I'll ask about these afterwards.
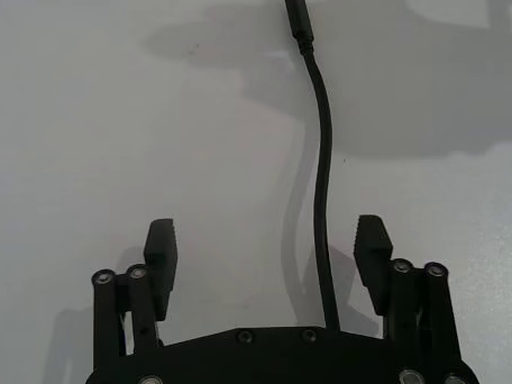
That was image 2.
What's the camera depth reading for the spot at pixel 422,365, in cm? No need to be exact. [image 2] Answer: 10 cm.
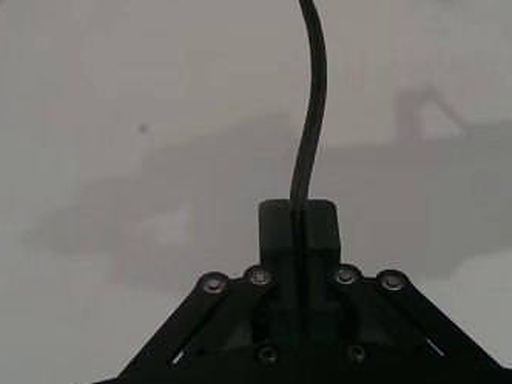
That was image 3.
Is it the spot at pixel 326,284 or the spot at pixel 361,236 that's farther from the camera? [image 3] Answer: The spot at pixel 361,236 is the more distant one.
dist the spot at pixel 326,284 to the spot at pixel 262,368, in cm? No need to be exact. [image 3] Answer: 4 cm
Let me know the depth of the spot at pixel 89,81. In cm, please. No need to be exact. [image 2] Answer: 22 cm or so.
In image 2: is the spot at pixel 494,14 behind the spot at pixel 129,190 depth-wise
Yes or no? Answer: Yes.
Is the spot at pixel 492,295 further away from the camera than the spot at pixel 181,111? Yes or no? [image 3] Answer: No.
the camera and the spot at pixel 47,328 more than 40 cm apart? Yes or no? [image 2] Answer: No.
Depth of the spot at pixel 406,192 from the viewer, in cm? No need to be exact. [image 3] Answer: Looks like 28 cm.
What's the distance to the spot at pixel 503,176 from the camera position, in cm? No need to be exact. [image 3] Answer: Depth: 27 cm.
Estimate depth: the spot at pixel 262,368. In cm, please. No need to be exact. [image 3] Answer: That's 11 cm.
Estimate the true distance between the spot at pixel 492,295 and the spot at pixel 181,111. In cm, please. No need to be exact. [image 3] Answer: Around 19 cm, point to point.
